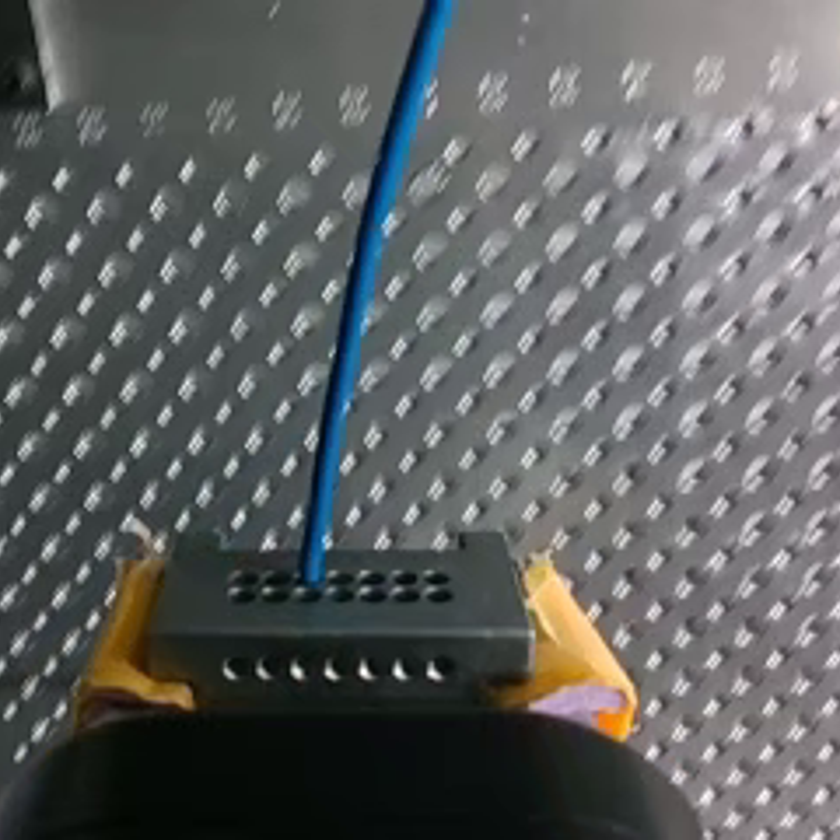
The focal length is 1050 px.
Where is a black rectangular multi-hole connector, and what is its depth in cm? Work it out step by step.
Position in the image: (407, 635)
Opposite edges: (152, 619), (526, 619)
Size in pixels = 526 − 152 = 374 px
Physical size ≈ 4.0 cm
Depth = focal length × physical size / size in pixels = 1050 × 4.0 / 374 = 11.2 cm
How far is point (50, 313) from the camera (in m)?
0.342
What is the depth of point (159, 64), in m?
0.309
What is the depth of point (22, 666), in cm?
39.9
